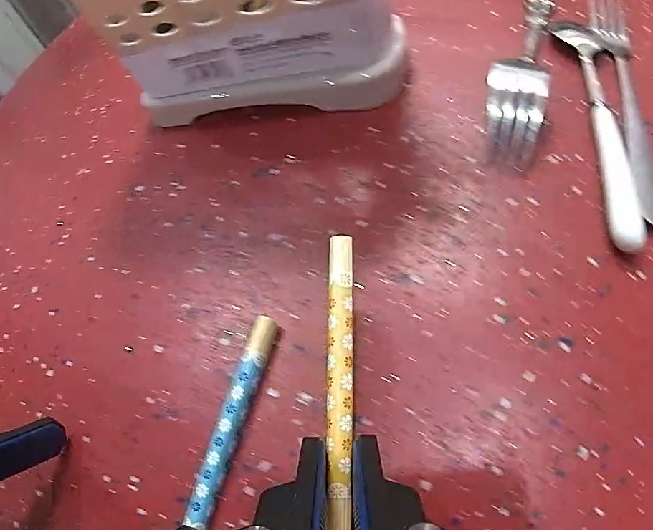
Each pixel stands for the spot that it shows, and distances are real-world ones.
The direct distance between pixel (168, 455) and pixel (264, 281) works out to 3.1 inches.
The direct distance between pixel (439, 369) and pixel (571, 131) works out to 5.3 inches.
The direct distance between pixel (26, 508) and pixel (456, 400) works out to 7.9 inches.
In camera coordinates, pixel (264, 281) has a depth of 7.0 inches.
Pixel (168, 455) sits 5.9 inches from the camera.
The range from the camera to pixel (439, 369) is 5.6 inches.
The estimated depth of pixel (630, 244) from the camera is 5.5 inches.
